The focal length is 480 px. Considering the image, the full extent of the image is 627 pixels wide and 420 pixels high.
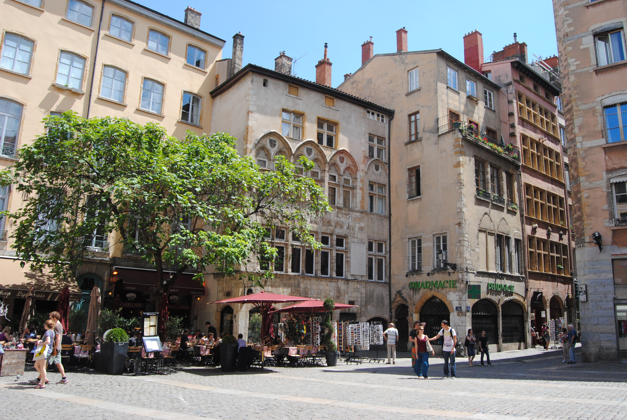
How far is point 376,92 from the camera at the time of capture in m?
30.1

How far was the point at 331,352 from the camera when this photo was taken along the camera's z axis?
687 inches

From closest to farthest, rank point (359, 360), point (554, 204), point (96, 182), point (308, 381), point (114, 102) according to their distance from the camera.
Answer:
point (308, 381), point (96, 182), point (359, 360), point (114, 102), point (554, 204)

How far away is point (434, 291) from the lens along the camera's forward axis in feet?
79.4

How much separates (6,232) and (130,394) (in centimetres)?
1265

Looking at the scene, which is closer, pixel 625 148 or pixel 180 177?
pixel 180 177

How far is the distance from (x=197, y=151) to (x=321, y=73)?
49.8 feet

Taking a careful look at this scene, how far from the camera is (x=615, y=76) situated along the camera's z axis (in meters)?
19.8

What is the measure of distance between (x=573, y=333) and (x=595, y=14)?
1352 cm

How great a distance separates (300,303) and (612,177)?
44.3 feet

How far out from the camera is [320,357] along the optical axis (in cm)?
1995

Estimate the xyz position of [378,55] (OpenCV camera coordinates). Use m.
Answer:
(4.15, -9.80, 30.33)

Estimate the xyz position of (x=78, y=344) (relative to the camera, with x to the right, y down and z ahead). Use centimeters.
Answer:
(-735, 419, 1492)

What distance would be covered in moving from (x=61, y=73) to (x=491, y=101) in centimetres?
2429

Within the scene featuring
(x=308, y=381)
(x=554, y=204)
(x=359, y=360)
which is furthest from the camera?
(x=554, y=204)

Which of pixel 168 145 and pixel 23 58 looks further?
pixel 23 58

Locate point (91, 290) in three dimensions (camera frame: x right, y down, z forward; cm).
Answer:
(-962, 349, 2072)

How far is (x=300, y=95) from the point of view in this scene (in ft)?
81.8

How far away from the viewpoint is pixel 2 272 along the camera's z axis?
18359mm

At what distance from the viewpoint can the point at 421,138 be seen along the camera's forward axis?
26.7 meters

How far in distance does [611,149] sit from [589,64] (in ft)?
12.9

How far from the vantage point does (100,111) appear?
22453 millimetres

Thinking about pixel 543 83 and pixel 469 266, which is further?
pixel 543 83
